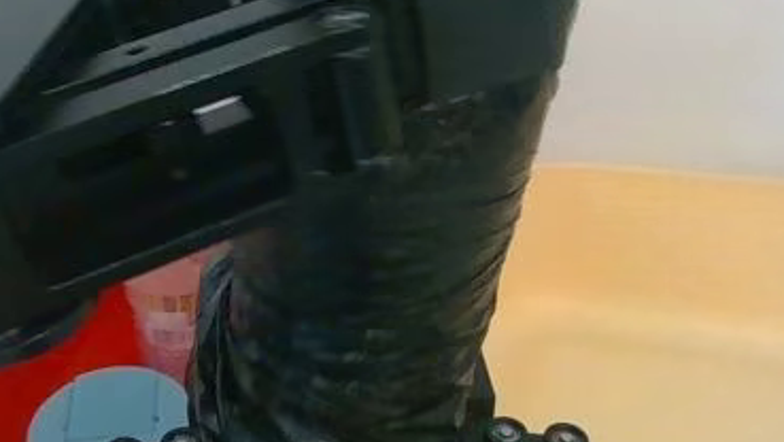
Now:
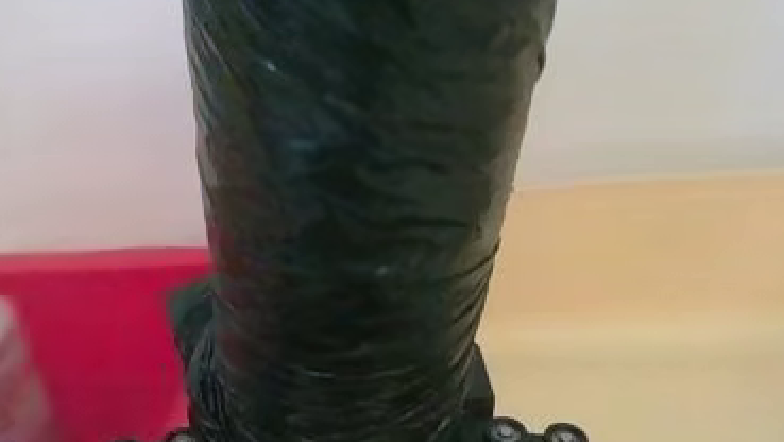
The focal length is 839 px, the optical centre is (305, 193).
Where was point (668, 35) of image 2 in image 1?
out of view
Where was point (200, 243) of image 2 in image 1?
hidden
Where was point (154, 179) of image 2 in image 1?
hidden
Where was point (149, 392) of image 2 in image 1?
hidden
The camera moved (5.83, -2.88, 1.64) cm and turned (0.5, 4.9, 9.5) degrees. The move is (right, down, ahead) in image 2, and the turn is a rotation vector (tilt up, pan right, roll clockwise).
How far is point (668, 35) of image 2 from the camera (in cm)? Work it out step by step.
Match in image 1: out of view, so can't triangulate
Depth by eye ≈ 37.9 cm
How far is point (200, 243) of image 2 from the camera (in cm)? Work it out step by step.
Match in image 1: hidden, so can't triangulate
Depth by eye ≈ 49.7 cm
